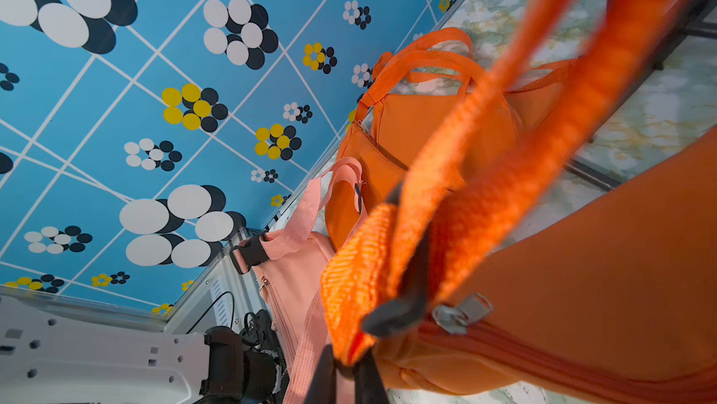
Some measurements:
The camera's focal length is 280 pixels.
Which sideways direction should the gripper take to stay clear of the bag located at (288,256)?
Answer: right
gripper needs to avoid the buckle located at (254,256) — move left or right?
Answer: right
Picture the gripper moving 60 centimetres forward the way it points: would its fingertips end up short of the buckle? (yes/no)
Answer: no
